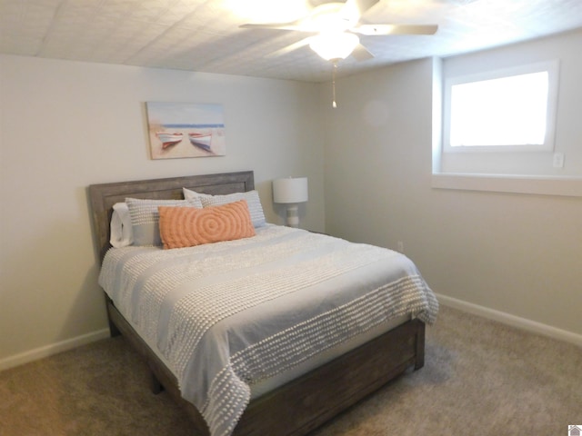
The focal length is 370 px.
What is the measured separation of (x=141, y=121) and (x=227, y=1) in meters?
1.60

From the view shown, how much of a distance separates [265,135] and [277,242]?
148 centimetres

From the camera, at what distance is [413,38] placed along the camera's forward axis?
8.21 feet

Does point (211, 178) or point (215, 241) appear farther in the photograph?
point (211, 178)

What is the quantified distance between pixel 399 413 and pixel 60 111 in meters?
2.99

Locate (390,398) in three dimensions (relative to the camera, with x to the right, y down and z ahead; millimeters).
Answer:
(578, 1047, 2143)

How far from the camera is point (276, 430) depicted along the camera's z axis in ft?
5.59

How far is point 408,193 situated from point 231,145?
1744 mm

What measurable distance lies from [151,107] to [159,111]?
0.23ft

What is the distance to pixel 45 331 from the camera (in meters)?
2.79

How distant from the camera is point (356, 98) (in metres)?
3.79

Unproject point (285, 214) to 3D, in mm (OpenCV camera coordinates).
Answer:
(-65, -35, 4070)

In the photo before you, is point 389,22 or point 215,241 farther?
point 215,241

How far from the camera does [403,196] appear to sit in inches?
138

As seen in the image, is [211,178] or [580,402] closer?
[580,402]

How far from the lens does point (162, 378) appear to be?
80.3 inches

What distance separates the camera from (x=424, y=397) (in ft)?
7.00

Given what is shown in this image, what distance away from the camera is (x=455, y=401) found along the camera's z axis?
208 cm

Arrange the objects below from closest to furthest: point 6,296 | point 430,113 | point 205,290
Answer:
point 205,290
point 6,296
point 430,113

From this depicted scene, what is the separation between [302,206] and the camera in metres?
4.23

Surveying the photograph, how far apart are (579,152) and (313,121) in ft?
8.03

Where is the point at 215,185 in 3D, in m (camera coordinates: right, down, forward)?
(-0.69, -0.30, 3.42)

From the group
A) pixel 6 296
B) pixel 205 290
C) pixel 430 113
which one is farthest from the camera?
pixel 430 113
